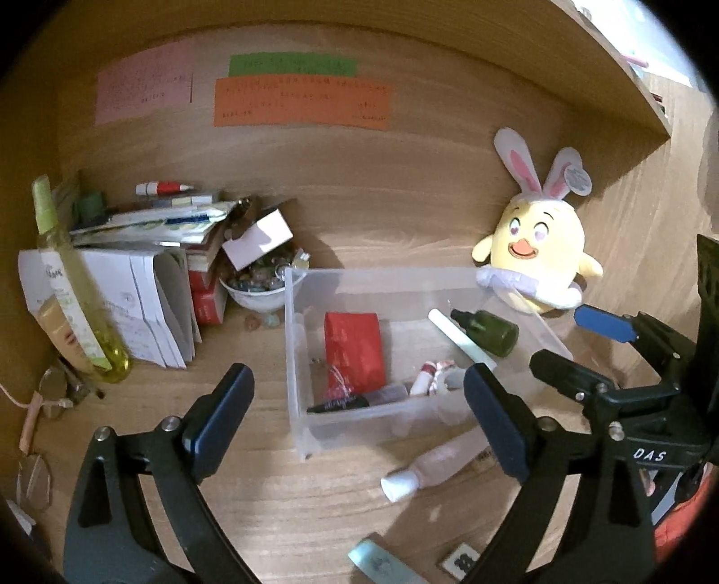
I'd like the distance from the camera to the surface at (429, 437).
~21.9 centimeters.
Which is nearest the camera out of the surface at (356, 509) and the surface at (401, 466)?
The surface at (356, 509).
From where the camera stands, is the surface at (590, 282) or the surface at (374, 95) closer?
The surface at (374, 95).
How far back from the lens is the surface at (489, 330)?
~28.3 centimeters.
